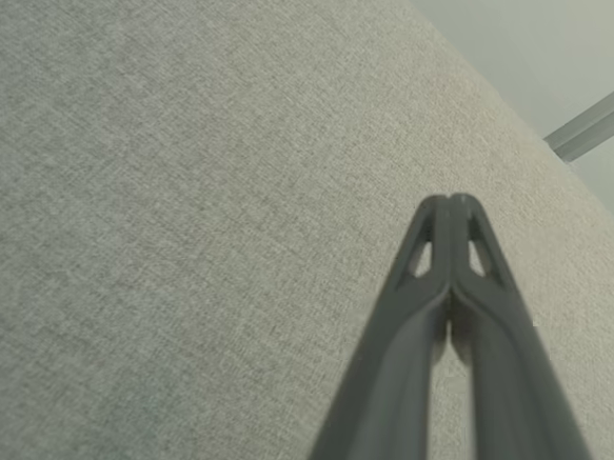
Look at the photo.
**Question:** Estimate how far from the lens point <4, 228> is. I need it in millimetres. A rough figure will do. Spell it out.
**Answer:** One hundred fifty-two millimetres

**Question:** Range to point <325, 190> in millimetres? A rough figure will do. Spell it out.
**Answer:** Two hundred seventeen millimetres

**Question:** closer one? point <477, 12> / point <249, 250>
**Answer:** Point <249, 250>

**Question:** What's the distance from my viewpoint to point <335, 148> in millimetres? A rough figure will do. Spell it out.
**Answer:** Two hundred thirty-one millimetres

